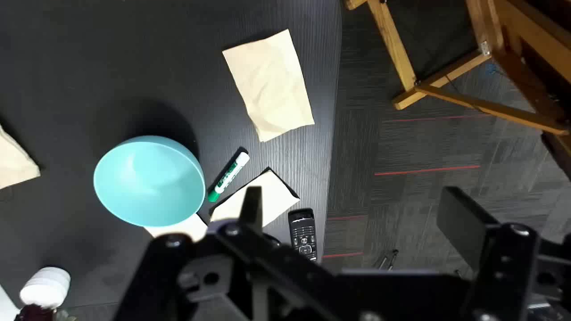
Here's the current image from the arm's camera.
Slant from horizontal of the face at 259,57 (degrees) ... 0
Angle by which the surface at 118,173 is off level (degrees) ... 67
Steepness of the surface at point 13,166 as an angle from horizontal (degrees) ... 4
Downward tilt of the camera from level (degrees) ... 57
